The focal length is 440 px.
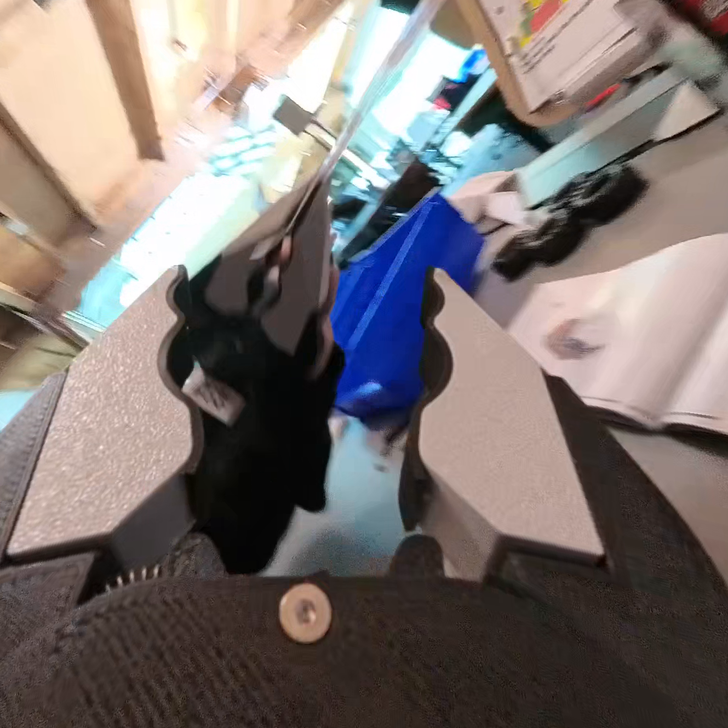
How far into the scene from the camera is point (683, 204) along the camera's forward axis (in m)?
0.352

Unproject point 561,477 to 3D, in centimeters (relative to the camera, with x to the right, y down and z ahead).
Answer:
(3.0, 1.7, 7.7)

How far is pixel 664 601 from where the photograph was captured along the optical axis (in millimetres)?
65

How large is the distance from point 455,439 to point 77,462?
0.062 meters

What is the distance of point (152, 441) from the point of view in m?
0.072

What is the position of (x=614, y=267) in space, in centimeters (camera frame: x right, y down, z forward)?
(19.3, -8.1, 37.1)

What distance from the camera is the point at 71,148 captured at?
12.126ft

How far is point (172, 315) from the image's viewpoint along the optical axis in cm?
9.9

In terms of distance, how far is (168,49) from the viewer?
3.937 metres

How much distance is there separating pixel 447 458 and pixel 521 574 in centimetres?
1.8

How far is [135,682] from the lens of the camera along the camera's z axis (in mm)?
46

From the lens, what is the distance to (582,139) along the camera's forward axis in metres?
0.625

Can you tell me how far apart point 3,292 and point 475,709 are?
5.226 metres

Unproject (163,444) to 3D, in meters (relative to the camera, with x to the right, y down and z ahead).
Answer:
(-0.034, 0.013, 0.072)

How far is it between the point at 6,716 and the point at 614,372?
0.298 metres

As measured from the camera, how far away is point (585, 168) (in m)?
0.545

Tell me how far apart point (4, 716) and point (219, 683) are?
20 mm
